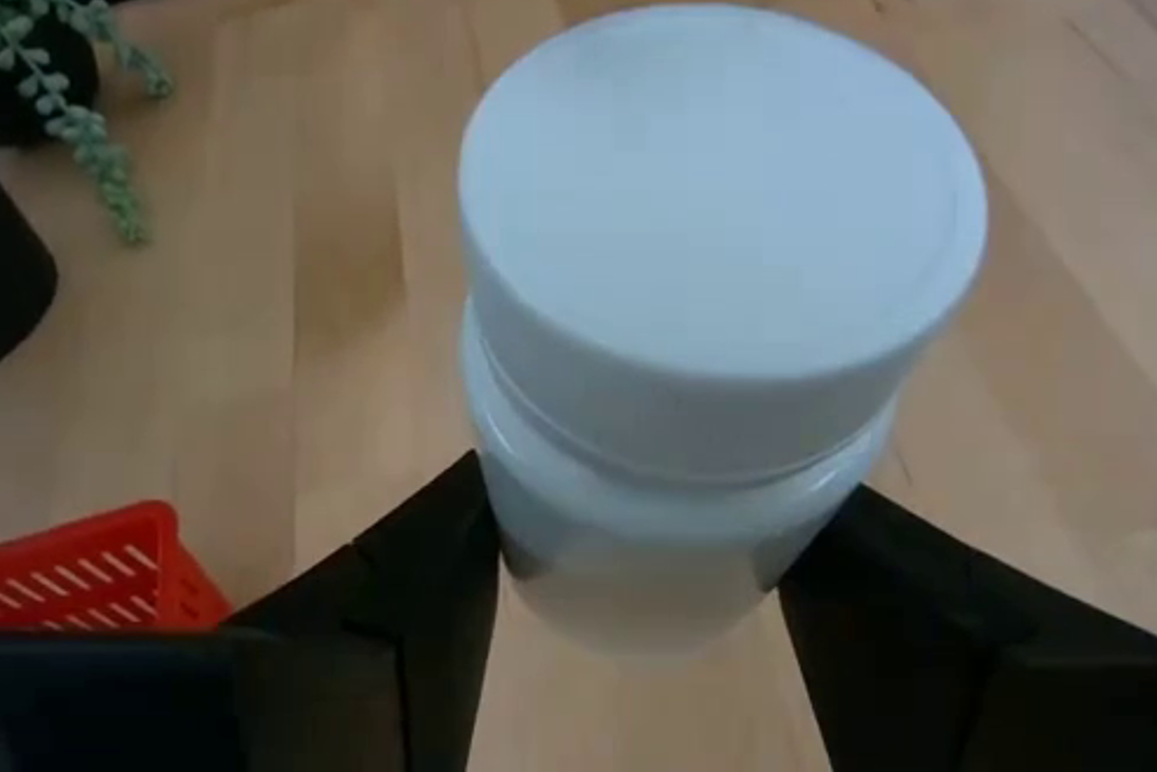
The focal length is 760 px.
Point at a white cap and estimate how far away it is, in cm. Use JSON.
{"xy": [721, 193], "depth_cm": 5.6}
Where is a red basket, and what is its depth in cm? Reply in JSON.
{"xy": [102, 573], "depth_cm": 21.9}
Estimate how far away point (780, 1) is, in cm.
36.5
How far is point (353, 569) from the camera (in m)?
0.070
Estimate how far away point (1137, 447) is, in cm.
22.9
